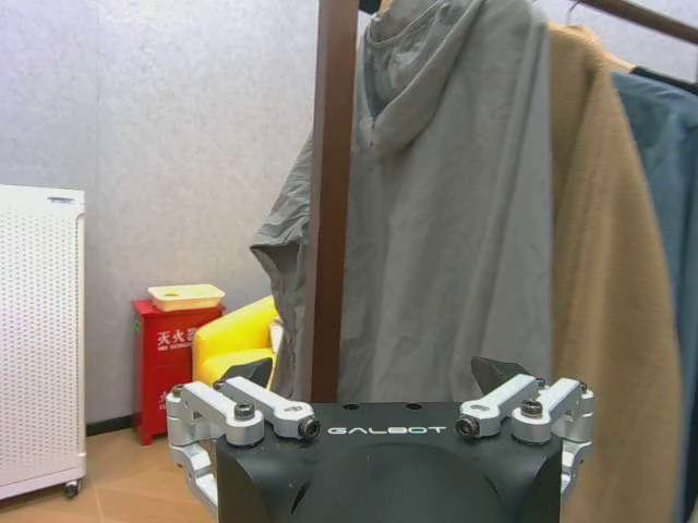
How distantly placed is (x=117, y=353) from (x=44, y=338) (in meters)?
0.507

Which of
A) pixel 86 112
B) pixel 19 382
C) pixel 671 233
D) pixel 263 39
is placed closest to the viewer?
pixel 671 233

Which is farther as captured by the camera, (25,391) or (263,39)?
(263,39)

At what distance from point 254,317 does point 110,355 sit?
2.108 ft

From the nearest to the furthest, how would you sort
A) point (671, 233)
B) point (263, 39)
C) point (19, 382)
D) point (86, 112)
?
point (671, 233) → point (19, 382) → point (86, 112) → point (263, 39)

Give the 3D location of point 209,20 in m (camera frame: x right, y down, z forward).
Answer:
(-0.619, -1.085, 1.863)

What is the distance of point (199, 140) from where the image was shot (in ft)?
6.300

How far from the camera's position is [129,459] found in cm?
172.2

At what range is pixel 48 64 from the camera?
1.564 meters

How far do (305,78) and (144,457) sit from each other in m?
1.885

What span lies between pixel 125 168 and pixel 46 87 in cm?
37.4

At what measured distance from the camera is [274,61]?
206.8 centimetres

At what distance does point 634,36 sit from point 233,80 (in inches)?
62.67

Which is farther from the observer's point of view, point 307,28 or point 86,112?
point 307,28

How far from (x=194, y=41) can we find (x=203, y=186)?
619mm

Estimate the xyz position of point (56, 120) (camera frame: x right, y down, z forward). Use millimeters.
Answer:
(-1112, -557, 1601)

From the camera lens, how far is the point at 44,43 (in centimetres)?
154.8

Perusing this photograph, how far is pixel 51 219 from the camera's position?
131.8 centimetres

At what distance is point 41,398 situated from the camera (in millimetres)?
1399

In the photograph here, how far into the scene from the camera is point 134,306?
5.961 ft

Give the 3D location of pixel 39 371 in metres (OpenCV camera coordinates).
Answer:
(-1.010, 0.334, 1.379)

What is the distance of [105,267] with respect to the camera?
1.774 meters
